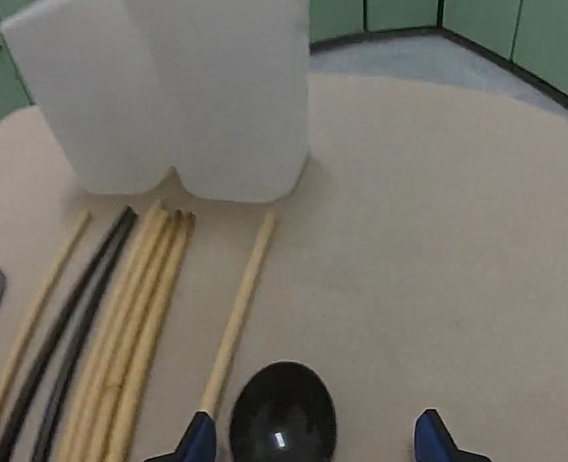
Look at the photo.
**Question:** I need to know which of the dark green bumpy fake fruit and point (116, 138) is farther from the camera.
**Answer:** There isn't a dark green bumpy fake fruit in this view.

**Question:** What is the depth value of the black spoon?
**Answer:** 4.4 inches

